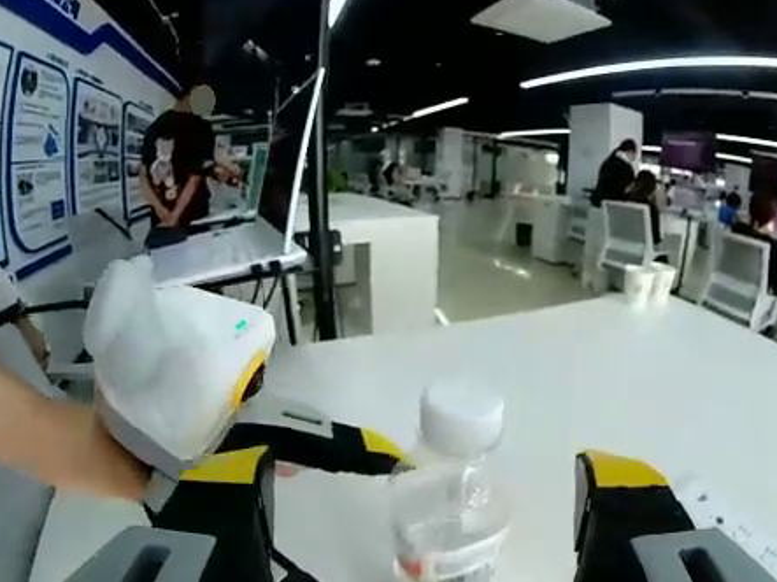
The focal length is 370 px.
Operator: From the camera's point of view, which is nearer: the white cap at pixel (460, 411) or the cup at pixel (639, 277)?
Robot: The white cap
